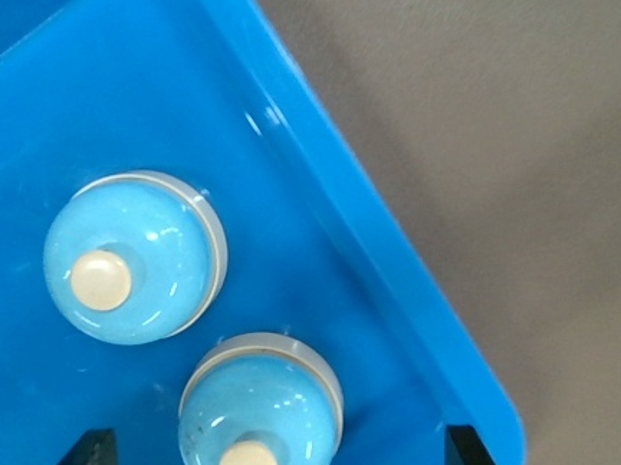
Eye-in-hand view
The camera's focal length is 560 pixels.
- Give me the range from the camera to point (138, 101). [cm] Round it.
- 21 cm
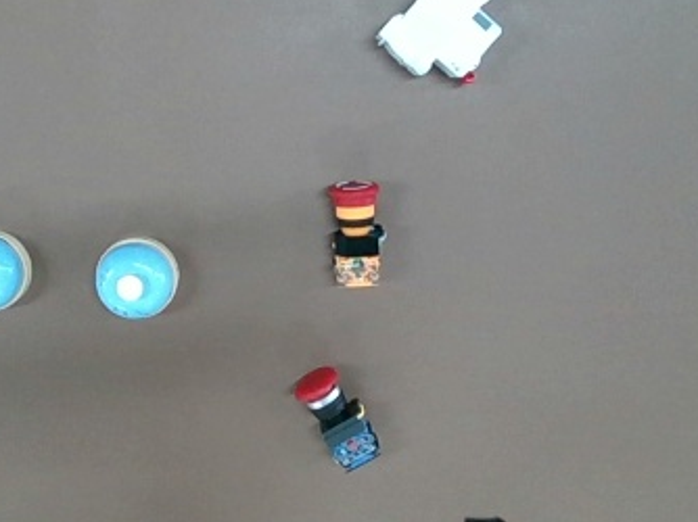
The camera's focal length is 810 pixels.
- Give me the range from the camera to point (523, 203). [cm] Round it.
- 64 cm
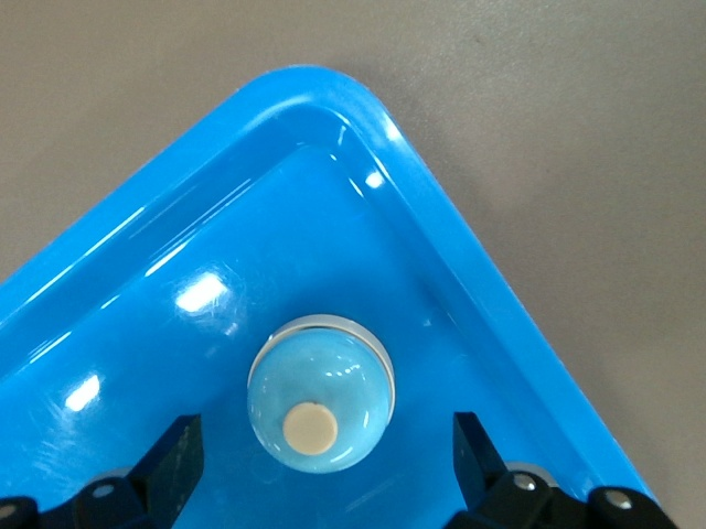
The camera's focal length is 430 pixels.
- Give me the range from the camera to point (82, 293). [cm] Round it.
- 18 cm
